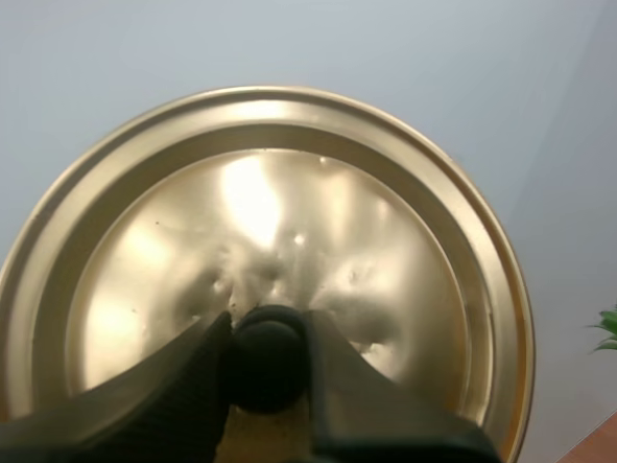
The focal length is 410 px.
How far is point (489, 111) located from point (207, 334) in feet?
1.447

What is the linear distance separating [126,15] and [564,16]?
46.8 cm

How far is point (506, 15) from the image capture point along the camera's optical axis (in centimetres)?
43.8

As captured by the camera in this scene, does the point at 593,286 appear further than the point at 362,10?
Yes

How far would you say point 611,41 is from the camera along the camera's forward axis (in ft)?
1.603

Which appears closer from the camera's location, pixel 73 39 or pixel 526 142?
pixel 73 39

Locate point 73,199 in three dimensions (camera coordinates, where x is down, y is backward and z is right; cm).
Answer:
(-1.1, -14.4, -8.3)

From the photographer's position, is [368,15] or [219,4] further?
[368,15]

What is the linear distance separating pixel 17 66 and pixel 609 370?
2.569ft

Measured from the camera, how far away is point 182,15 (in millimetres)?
335

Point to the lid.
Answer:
(288, 193)

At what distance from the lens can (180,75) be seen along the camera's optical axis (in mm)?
341

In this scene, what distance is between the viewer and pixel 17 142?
1.013ft

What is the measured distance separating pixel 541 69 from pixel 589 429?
51.6 centimetres

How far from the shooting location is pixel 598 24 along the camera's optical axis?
18.87 inches

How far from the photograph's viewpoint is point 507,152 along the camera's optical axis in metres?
0.463

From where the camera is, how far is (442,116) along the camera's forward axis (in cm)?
42.9

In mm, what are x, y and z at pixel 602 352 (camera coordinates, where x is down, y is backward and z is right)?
(175, -568, 424)
